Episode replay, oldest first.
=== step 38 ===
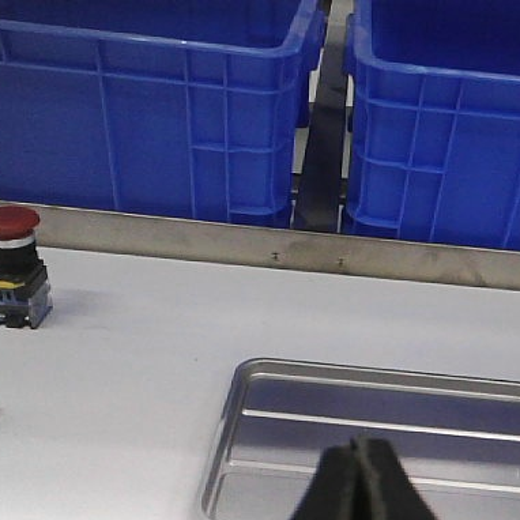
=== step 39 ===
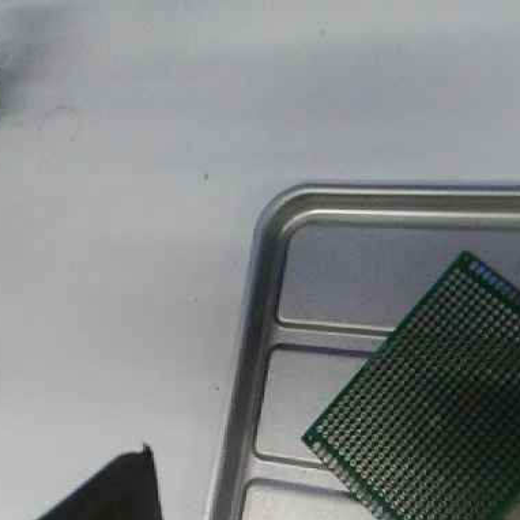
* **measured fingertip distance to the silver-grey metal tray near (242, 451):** 0.112 m
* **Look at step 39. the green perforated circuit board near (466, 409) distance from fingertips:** 0.093 m
